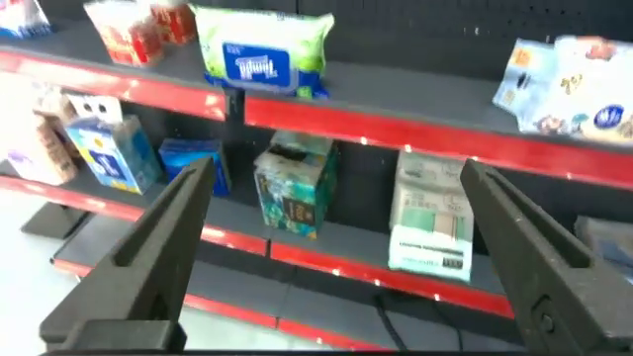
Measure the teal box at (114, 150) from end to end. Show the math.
Actual size ~ 21.0 cm
Endpoints: (99, 119), (135, 192)
Size in pixels = sqrt((135 - 99)**2 + (192 - 119)**2) = 81 px
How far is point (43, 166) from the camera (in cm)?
92.3
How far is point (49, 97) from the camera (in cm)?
87.7
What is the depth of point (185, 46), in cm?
58.3
